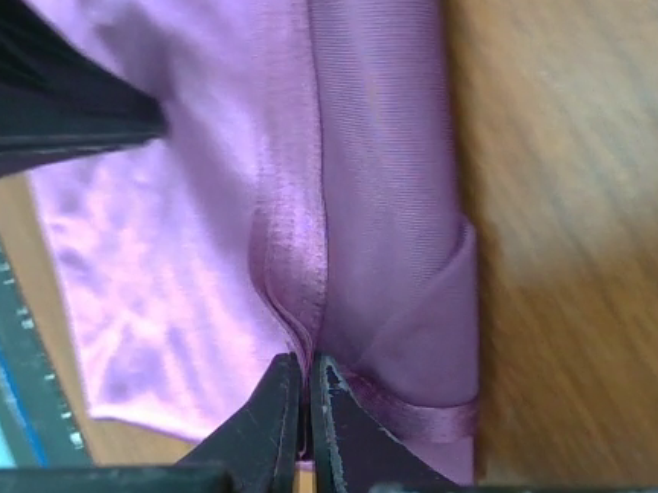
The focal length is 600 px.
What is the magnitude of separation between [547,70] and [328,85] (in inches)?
2.01

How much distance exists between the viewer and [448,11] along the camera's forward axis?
12.6cm

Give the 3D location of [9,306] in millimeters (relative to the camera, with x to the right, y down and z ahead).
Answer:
(-181, 34, 332)

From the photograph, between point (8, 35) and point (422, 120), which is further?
point (8, 35)

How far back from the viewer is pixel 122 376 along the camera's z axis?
9.39 inches

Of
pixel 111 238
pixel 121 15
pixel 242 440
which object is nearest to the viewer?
pixel 242 440

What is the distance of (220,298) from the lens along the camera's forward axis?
0.632ft

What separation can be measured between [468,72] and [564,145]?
0.083ft

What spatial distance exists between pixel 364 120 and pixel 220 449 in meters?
0.082

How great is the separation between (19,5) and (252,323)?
0.363 ft

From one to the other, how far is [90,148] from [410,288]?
0.330ft

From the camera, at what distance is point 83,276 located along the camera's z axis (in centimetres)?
24.7

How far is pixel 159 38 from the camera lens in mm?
184

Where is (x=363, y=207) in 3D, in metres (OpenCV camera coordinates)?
(0.008, -0.009, 0.143)

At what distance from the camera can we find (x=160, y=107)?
189mm

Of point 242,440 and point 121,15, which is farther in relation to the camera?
point 121,15

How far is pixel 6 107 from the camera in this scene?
0.138 m

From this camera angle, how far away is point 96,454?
30.0cm

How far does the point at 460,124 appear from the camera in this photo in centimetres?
12.9

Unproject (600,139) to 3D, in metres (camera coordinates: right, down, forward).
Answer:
(0.049, -0.019, 0.111)

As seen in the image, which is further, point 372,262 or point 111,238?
point 111,238

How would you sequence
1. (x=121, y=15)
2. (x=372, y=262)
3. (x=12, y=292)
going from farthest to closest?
(x=12, y=292) > (x=121, y=15) > (x=372, y=262)

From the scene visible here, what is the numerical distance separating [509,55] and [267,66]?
0.065m
